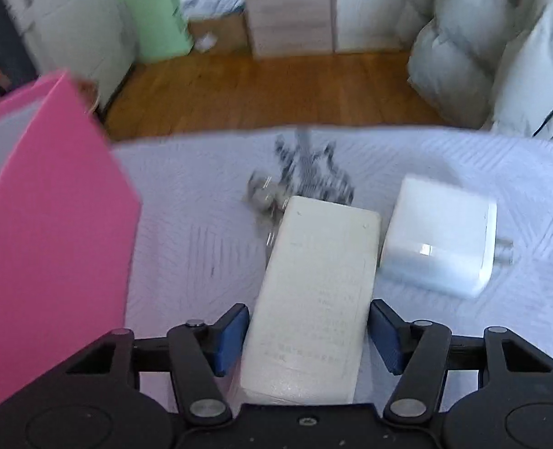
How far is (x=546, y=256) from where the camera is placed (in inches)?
6.25

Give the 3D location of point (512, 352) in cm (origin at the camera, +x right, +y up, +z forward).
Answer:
(6.2, -3.4, 7.0)

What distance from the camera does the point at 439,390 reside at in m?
0.058

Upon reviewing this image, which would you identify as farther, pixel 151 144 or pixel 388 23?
pixel 388 23

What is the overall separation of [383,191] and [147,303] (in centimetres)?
15.6

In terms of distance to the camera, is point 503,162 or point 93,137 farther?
point 503,162

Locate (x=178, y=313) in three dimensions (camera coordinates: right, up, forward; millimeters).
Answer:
(-54, -48, 175)

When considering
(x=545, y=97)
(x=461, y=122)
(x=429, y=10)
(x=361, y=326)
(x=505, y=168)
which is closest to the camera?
(x=361, y=326)

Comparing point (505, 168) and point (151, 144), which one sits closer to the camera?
point (505, 168)

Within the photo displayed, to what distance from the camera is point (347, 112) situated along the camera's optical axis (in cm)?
138.8

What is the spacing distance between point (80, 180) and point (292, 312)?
4.69 inches

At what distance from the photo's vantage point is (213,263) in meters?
0.190

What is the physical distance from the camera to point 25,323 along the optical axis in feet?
0.313

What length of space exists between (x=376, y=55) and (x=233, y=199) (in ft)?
5.898

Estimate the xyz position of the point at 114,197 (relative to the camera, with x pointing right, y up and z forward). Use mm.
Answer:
(-95, 16, 183)

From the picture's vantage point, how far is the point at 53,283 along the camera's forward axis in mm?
117

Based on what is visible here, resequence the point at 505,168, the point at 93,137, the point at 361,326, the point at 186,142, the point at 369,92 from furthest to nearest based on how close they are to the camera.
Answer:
1. the point at 369,92
2. the point at 186,142
3. the point at 505,168
4. the point at 93,137
5. the point at 361,326

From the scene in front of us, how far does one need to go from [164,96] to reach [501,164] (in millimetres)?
1787

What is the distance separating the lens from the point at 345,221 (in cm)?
14.8

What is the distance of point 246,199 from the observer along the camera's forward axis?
213 mm

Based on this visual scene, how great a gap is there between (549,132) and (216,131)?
1.250m

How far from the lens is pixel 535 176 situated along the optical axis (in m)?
0.193

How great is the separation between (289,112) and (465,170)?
1309mm
